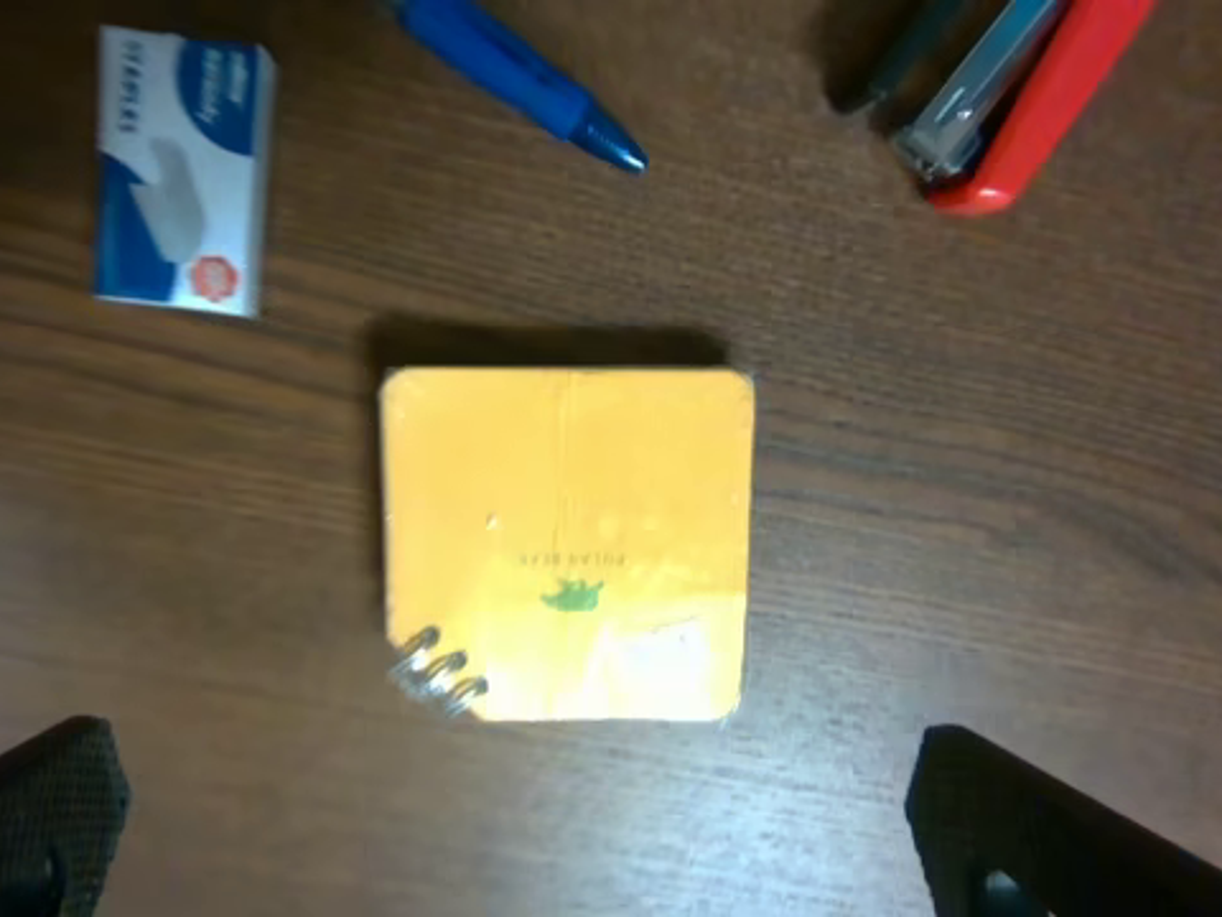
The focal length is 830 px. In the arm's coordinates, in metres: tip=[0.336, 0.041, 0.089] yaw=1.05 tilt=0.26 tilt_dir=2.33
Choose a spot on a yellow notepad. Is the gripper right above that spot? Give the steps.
Yellow notepad: pixel (568, 472)
Where the gripper would land: (490, 545)
Gap right in the image ≈ 0.017 m
Gap up in the image ≈ 0.017 m
Image right, in the arm's axes = (cos(yaw), sin(yaw)) = (cos(1.05), sin(1.05)) = (0.498, 0.867)
Image up, in the arm's axes = (-sin(yaw), cos(yaw)) = (-0.867, 0.498)
Move = gap right × image right + gap up × image up = 0.017 × (0.498, 0.867) + 0.017 × (-0.867, 0.498) = (-0.006, 0.023) m
New position = tip + move = (0.336, 0.041) + (-0.006, 0.023) = (0.330, 0.064) m
Length of the move = √((-0.006)² + 0.023²) = 0.024 m
Lined up (within 0.02 m)? 0.024 ≥ 0.02, so no
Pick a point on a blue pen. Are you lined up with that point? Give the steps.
Blue pen: pixel (507, 59)
Where the gripper would land: (490, 545)
Gap right in the image ≈ 0.004 m
Gap up in the image ≈ 0.100 m
Image right, in the arm's axes = (cos(yaw), sin(yaw)) = (cos(1.05), sin(1.05)) = (0.498, 0.867)
Image up, in the arm's axes = (-sin(yaw), cos(yaw)) = (-0.867, 0.498)
Move = gap right × image right + gap up × image up = 0.004 × (0.498, 0.867) + 0.100 × (-0.867, 0.498) = (-0.085, 0.053) m
New position = tip + move = (0.336, 0.041) + (-0.085, 0.053) = (0.251, 0.094) m
Length of the move = √((-0.085)² + 0.053²) = 0.100 m
Lined up (within 0.02 m)? 0.100 ≥ 0.02, so no
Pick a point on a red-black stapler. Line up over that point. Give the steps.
Red-black stapler: pixel (976, 143)
Where the gripper would land: (490, 545)
Gap right in the image ≈ 0.101 m
Gap up in the image ≈ 0.086 m
Image right, in the arm's axes = (cos(yaw), sin(yaw)) = (cos(1.05), sin(1.05)) = (0.498, 0.867)
Image up, in the arm's axes = (-sin(yaw), cos(yaw)) = (-0.867, 0.498)
Move = gap right × image right + gap up × image up = 0.101 × (0.498, 0.867) + 0.086 × (-0.867, 0.498) = (-0.024, 0.130) m
New position = tip + move = (0.336, 0.041) + (-0.024, 0.130) = (0.312, 0.171) m
Length of the move = √((-0.024)² + 0.130²) = 0.132 m
Already lined up (within 0.02 m)? 0.132 ≥ 0.02, so no
